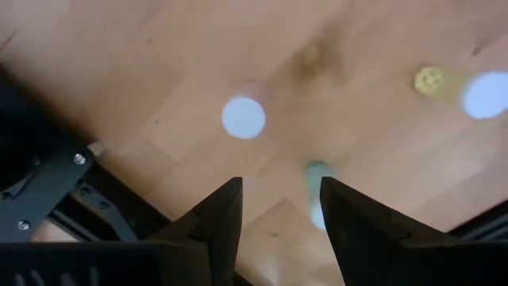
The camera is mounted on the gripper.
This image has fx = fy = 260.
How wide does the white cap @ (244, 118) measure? 2.7 centimeters
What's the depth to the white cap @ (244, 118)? 15.7 centimeters
